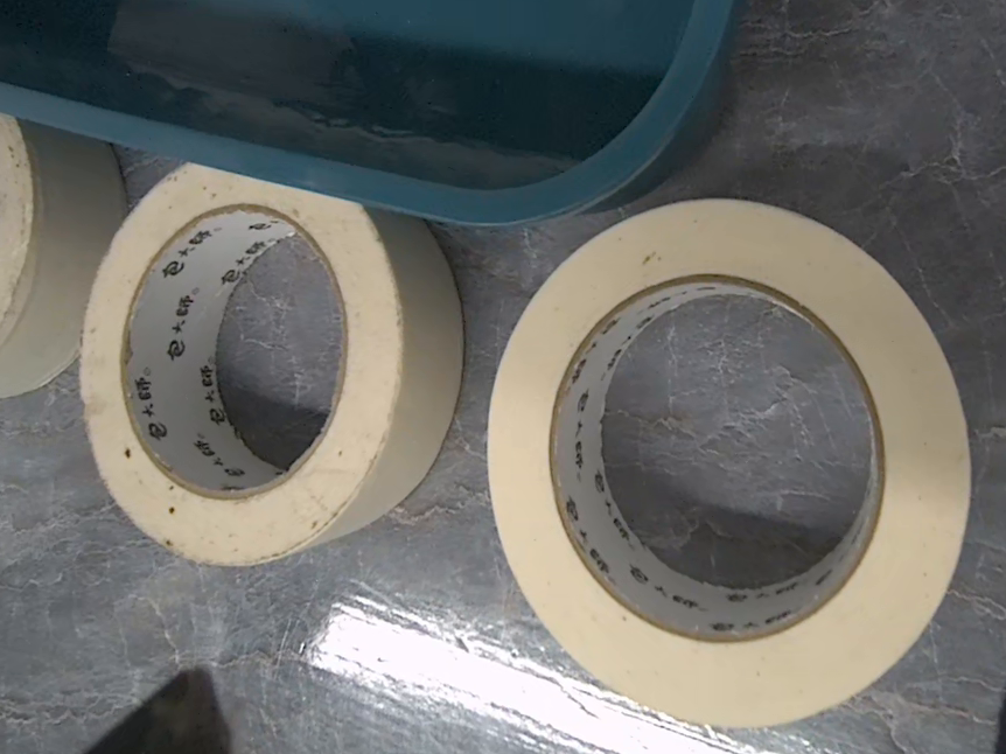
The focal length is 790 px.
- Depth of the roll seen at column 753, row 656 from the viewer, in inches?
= 7.1
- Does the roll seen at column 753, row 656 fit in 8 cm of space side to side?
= No
